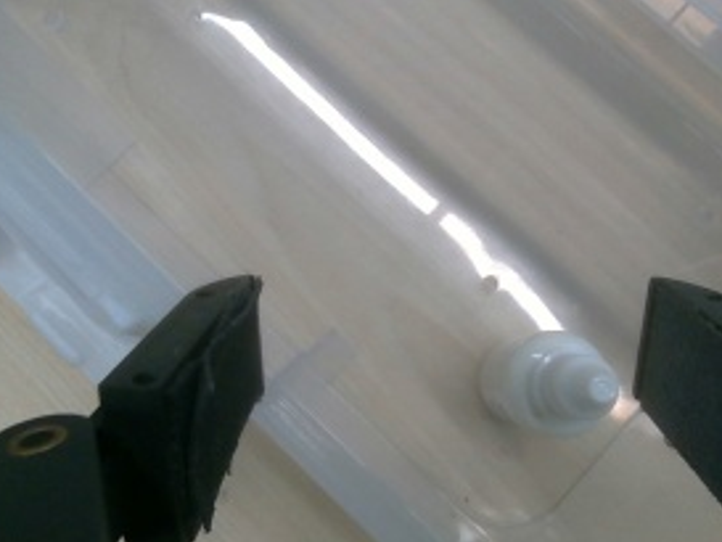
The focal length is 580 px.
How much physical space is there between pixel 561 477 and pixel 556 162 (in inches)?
4.71

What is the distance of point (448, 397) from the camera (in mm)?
211

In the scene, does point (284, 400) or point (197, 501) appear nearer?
point (197, 501)

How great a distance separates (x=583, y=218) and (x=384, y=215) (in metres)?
0.077

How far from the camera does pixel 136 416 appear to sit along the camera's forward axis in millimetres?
68

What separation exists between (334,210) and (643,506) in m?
0.159

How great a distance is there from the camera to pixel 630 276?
0.705 ft

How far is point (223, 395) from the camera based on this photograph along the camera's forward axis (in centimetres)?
8.3

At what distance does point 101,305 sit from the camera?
121mm

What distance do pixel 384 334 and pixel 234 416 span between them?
0.433 feet

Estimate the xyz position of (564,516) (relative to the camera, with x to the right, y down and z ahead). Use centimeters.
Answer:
(7.4, 8.9, 20.3)

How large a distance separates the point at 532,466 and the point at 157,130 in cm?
19.3

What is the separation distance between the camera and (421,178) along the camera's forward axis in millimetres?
225

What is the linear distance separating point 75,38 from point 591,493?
0.269 metres

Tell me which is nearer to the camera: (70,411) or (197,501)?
(197,501)

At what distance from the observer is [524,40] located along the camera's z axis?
231 millimetres

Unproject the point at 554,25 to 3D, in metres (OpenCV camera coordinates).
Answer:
(0.080, -0.101, 0.232)

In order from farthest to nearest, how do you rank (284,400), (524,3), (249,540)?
(524,3) > (249,540) > (284,400)

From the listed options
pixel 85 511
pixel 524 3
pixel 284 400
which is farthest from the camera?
pixel 524 3

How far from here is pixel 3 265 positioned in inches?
6.64

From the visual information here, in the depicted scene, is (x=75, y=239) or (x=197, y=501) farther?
(x=75, y=239)

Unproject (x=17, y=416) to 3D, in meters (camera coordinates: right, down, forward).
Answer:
(-0.126, 0.053, 0.218)

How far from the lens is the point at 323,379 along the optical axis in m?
0.214
